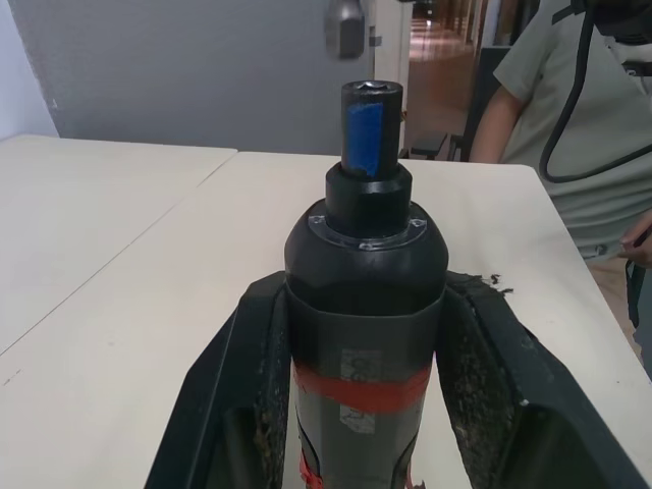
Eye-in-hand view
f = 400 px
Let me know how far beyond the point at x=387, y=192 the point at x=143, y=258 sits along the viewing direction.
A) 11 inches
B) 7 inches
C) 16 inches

A) 11 inches

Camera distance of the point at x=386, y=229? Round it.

3 inches.

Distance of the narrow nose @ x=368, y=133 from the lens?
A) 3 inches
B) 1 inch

A) 3 inches

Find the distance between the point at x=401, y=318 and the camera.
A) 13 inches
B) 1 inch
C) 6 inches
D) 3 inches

D) 3 inches

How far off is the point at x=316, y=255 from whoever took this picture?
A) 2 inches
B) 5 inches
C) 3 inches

C) 3 inches

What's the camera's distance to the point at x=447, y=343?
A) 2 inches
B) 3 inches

B) 3 inches

